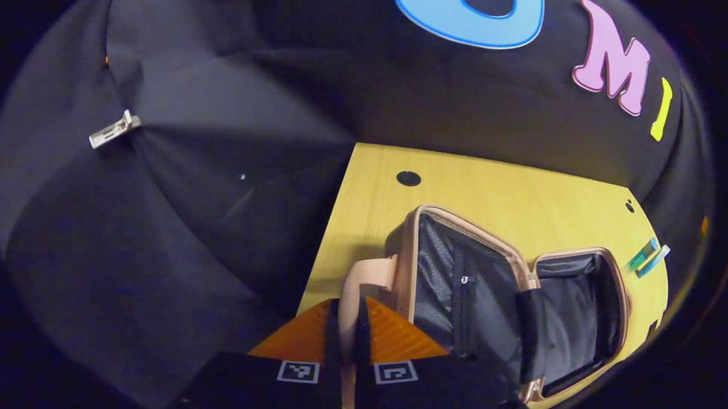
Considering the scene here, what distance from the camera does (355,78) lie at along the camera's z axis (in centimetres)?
40.5

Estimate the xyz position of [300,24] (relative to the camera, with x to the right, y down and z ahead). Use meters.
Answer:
(-0.106, -0.349, 0.300)

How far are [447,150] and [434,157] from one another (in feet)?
0.14

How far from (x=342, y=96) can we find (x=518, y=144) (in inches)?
16.94

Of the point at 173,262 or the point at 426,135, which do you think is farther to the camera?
the point at 426,135

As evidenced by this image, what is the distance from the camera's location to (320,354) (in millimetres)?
76

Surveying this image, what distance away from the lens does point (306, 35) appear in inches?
12.71

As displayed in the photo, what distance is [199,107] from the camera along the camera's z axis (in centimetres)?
34.2

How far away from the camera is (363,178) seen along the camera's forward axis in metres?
0.54

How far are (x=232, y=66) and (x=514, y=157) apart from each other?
0.69m

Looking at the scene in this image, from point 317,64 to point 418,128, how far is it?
265 millimetres

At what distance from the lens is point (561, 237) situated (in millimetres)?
411

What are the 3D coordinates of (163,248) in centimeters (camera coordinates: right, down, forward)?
(-33.6, 9.1, 30.5)

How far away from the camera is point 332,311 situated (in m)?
0.11

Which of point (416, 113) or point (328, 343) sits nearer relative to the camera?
point (328, 343)

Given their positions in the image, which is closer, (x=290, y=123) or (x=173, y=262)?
(x=173, y=262)

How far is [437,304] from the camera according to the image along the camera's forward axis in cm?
17.9
